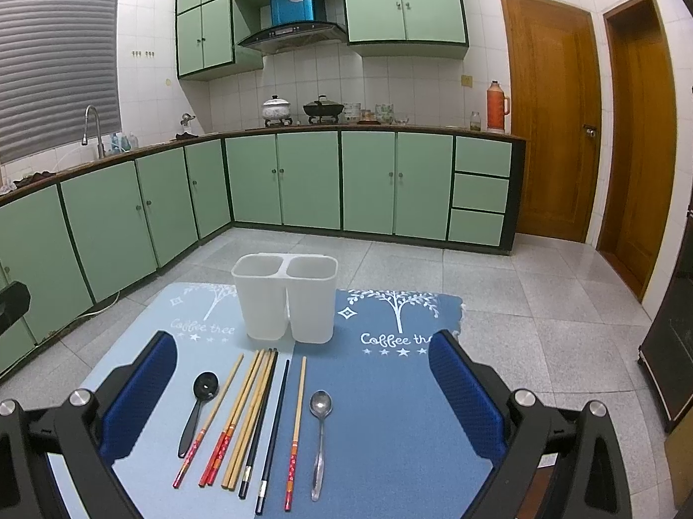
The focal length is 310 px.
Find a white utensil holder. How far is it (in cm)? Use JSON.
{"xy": [278, 289], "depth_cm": 43.0}
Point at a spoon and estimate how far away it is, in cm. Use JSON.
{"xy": [206, 385], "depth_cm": 37.4}
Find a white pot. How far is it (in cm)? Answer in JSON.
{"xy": [273, 109], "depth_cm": 216.2}
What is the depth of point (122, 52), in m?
1.661
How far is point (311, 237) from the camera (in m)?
2.182
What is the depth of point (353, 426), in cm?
31.9
